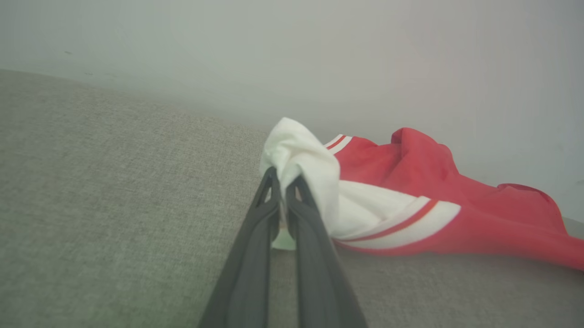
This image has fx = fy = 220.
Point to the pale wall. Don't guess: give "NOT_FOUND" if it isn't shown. 319,54
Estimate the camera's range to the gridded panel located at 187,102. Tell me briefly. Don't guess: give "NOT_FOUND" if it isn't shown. NOT_FOUND
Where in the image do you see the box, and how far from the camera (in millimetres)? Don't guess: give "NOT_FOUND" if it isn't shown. NOT_FOUND
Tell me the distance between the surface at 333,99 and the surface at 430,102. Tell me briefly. It's about 156 millimetres.
